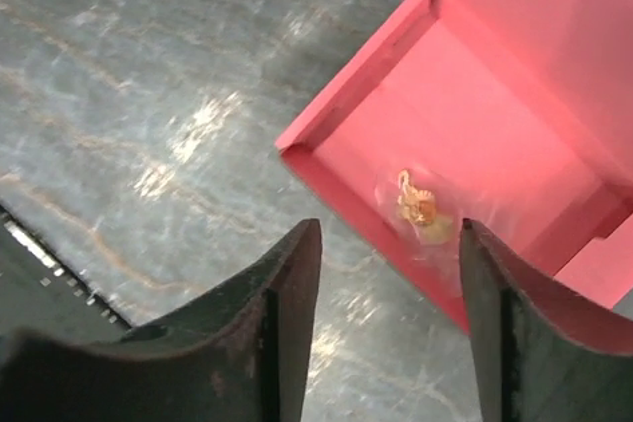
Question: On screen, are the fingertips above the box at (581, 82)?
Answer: no

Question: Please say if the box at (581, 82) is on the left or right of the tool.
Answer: right

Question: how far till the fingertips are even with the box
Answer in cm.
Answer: 4.1 centimetres

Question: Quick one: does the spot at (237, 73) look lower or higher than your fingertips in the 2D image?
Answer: higher

